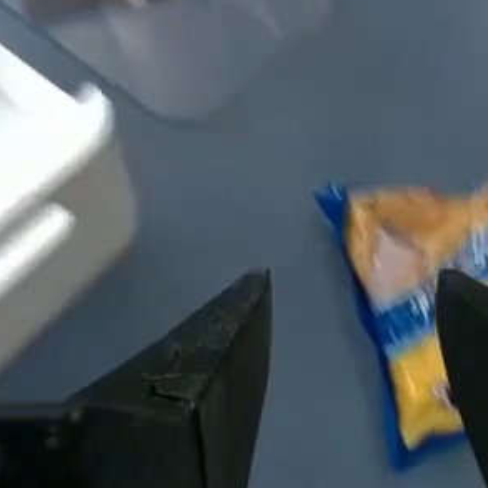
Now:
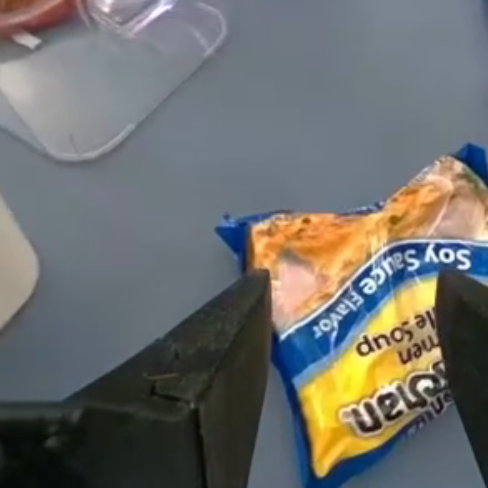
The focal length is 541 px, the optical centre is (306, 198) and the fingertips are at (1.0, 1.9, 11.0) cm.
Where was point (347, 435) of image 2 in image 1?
[438, 409]
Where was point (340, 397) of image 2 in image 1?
[433, 370]
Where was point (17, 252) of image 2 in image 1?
[125, 198]
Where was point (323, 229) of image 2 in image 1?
[424, 207]
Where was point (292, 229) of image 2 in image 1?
[393, 204]
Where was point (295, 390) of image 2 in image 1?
[387, 359]
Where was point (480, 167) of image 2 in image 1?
out of view
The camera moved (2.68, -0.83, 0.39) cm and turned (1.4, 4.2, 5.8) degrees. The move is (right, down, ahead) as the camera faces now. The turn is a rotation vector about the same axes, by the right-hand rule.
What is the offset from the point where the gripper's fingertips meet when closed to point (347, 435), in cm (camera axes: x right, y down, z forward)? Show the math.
Same point in image 1: (438, 409)
Lens distortion: small
With the camera's turn undone = (438, 409) rotated by (-1.4, -4.2, -5.8) degrees = (419, 408)
Parallax in x = 419 - 347 = 72 px
Pixels from centre = 419 - 306 = 113 px
Depth = (focal length * move right - pixels from centre * move ahead) / parallax = (541 * 2.68 - 113 * 0.39) / 72 = (1449.88 - 44.07) / 72 = 1405.81 / 72 = 19.5 cm
Right of the camera = (x - centre x) * depth / focal length = (347 - 306) * 19.5 / 541 = 1.5 cm
Down from the camera = (y - centre y) * depth / focal length = (435 - 198) * 19.5 / 541 = 8.5 cm
From the fingertips = (right, down, depth) - fingertips = (1.5, 8.5, 19.5) - (1.0, 1.9, 11.0) = (0.5, 6.6, 8.5) cm
Between the fingers? no
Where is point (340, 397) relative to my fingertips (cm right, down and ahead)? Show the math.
Same point in image 1: (433, 370)
Lens distortion: small
With the camera's turn undone = (433, 370) rotated by (-1.4, -4.2, -5.8) degrees = (410, 370)
Parallax in x = 410 - 340 = 70 px
Pixels from centre = 410 - 306 = 104 px
Depth = (focal length * move right - pixels from centre * move ahead) / parallax = (541 * 2.68 - 104 * 0.39) / 70 = (1449.88 - 40.56) / 70 = 1409.32 / 70 = 20.1 cm
Right of the camera = (x - centre x) * depth / focal length = (340 - 306) * 20.1 / 541 = 1.3 cm
Down from the camera = (y - centre y) * depth / focal length = (397 - 198) * 20.1 / 541 = 7.4 cm
From the fingertips = (right, down, depth) - fingertips = (1.3, 7.4, 20.1) - (1.0, 1.9, 11.0) = (0.3, 5.5, 9.1) cm
Between the fingers? no
